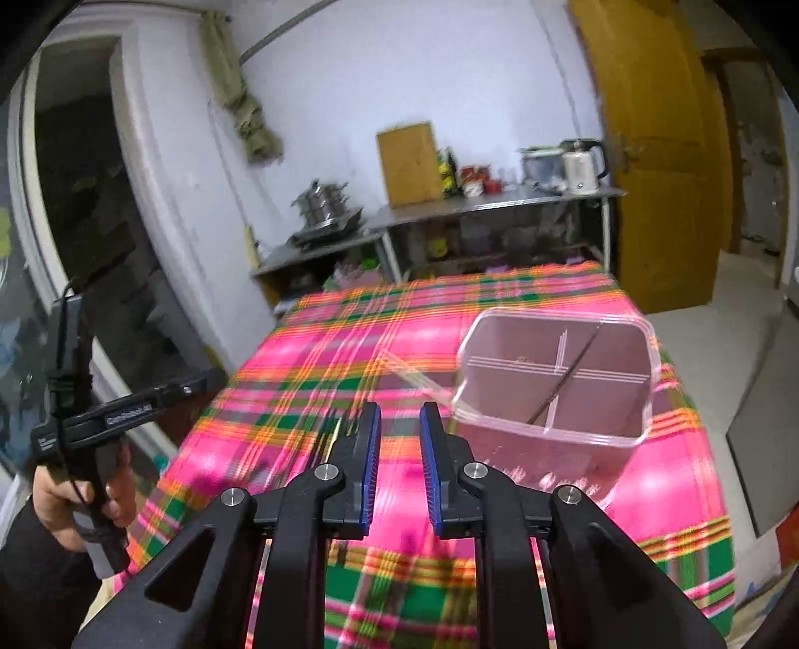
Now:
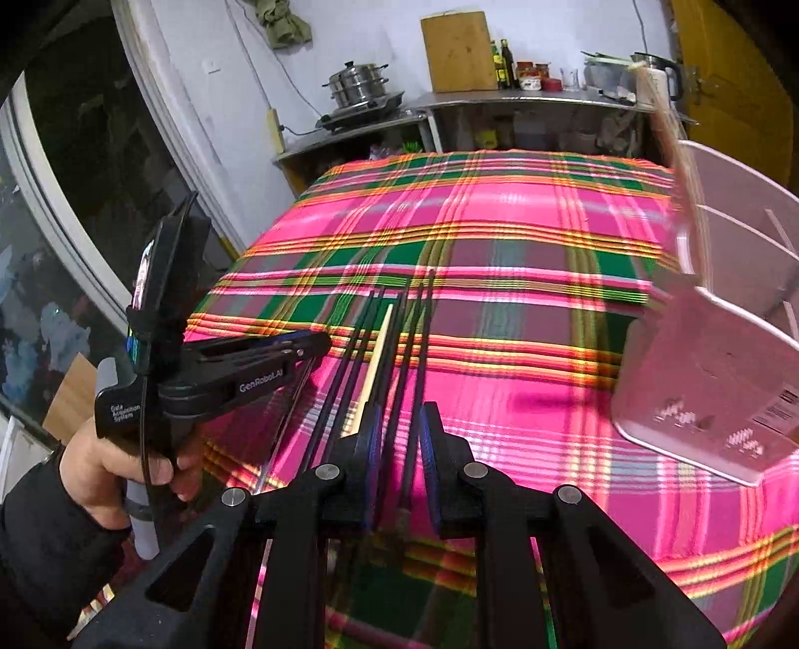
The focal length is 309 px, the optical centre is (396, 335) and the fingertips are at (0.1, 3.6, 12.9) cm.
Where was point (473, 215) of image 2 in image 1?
[396, 351]
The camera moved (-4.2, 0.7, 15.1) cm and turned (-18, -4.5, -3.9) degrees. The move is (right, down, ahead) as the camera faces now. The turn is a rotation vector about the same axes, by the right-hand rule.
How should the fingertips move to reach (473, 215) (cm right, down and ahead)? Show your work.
Match in image 1: (396, 351)
Lens distortion: too large to triangulate
Depth by eye: about 30.1 cm
Right of the camera: about 8.1 cm
Down from the camera: about -12.5 cm
Offset = (right, down, depth) - fingertips = (8.1, -12.5, 30.1) - (0.1, 3.6, 12.9) = (8.0, -16.1, 17.2) cm
Between the fingers? no
